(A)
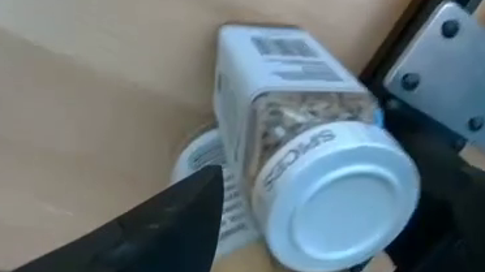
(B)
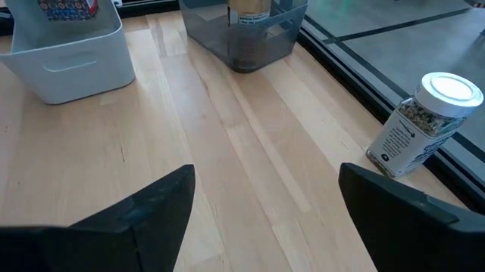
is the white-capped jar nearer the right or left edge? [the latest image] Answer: right
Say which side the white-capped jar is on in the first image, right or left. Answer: right
